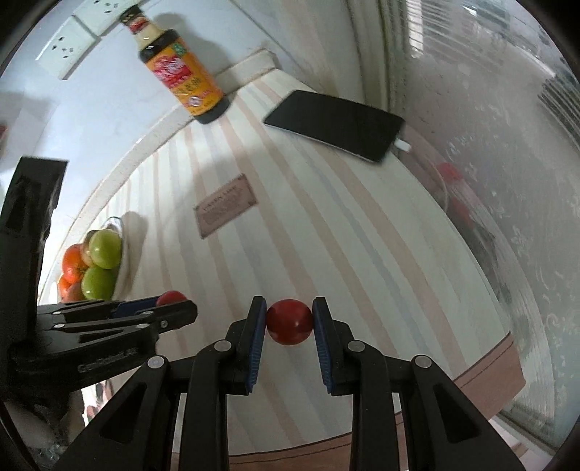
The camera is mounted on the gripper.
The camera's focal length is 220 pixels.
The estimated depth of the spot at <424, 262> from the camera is 14.6 centimeters.
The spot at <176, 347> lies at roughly 19.5 centimeters from the camera.
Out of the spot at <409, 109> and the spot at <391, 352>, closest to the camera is the spot at <391, 352>.
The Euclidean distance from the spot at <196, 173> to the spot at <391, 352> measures 28.4 centimeters.
